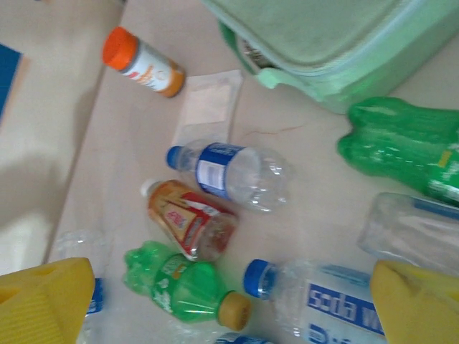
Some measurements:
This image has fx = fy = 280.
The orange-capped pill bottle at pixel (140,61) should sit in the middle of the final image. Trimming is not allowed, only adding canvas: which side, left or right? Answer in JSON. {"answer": "left"}
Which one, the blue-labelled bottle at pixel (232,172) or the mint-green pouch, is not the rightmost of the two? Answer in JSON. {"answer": "the blue-labelled bottle"}
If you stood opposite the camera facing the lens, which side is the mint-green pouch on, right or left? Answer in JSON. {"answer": "left"}
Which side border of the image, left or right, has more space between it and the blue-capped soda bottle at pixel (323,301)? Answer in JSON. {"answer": "left"}
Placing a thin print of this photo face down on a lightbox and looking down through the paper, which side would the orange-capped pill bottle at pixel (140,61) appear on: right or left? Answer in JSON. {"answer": "right"}
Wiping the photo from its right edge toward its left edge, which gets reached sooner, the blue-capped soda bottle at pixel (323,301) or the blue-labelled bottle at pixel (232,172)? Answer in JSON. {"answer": "the blue-capped soda bottle"}
